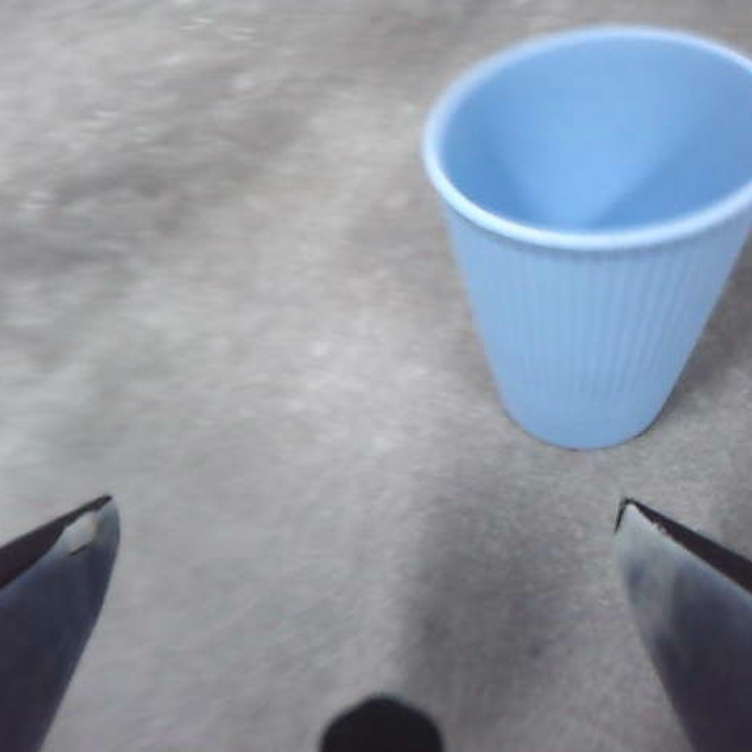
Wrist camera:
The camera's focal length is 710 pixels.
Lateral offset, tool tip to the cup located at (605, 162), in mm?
Right: 69 mm
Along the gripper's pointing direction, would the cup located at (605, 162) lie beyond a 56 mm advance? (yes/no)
Yes
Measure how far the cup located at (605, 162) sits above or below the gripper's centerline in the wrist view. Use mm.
Up: 56 mm
